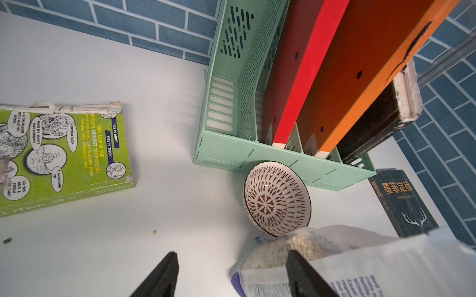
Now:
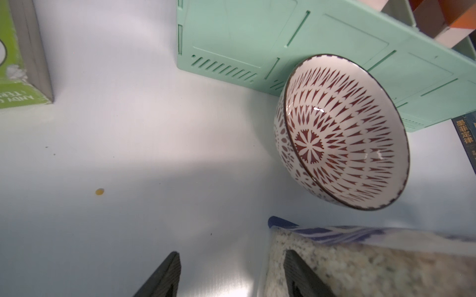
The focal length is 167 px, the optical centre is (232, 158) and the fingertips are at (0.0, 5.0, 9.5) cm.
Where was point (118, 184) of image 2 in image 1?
[163, 228]
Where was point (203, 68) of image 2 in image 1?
[207, 164]
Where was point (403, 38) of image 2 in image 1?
[298, 156]
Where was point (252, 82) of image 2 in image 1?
[233, 169]
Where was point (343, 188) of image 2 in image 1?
[281, 228]
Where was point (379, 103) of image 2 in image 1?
[297, 182]
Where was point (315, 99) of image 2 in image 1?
[267, 178]
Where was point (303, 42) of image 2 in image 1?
[254, 156]
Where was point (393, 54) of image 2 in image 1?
[298, 160]
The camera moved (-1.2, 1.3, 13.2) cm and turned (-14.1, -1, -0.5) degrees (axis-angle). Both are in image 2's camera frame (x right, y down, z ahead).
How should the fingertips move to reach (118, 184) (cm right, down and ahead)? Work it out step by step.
Match in image 1: (163, 228)
Lens distortion: small
Without the rotation = (163, 228) rotated by (14.1, 1, 0.5) degrees = (170, 183)
Shift in x = 170 − 118 = 52 px
Pixels from centre = 170 − 232 = -62 px
Depth = (focal length × move right − pixels from centre × move ahead) / shift = (167 × (-1.2) − (-62) × 13.2) / 52 = (-200.4 − (-818.4)) / 52 = 618 / 52 = 11.9 cm
Right of the camera ≈ -8.2 cm
Down from the camera ≈ 1.7 cm
From the fingertips = (right, down, depth) − fingertips = (-8.2, 1.7, 11.9) − (0.0, 5.0, 9.5) = (-8.2, -3.3, 2.4) cm
Would closing now pinch that exact spot? no
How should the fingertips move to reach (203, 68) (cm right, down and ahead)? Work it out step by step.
Match in image 1: (207, 164)
Lens distortion: small, but non-square pixels can throw off triangulation
Estimated depth ≈ 14.7 cm
Right of the camera ≈ -2.6 cm
Down from the camera ≈ -7.5 cm
From the fingertips = (right, down, depth) − fingertips = (-2.6, -7.5, 14.7) − (0.0, 5.0, 9.5) = (-2.6, -12.5, 5.2) cm
Would closing now pinch that exact spot? no
